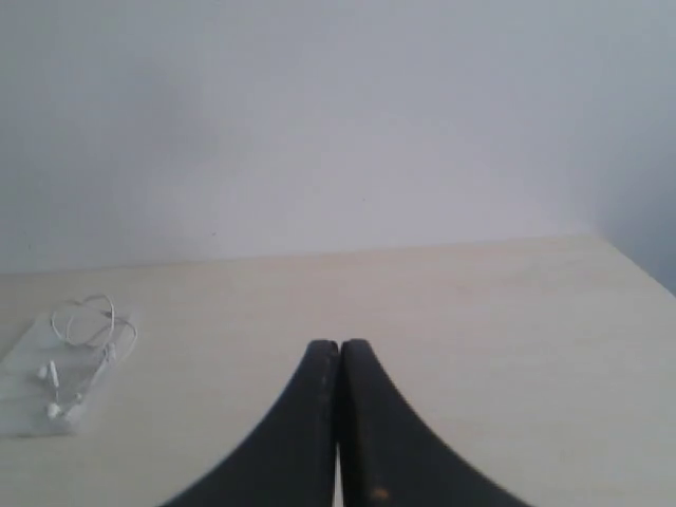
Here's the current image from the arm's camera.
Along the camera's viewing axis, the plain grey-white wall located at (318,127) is 63.8cm out.
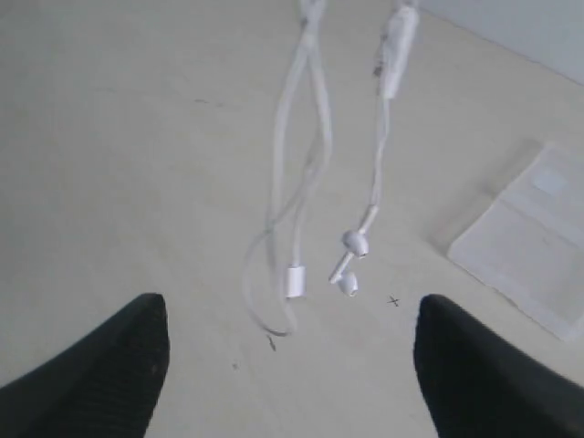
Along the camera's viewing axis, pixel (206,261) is 40.2cm out.
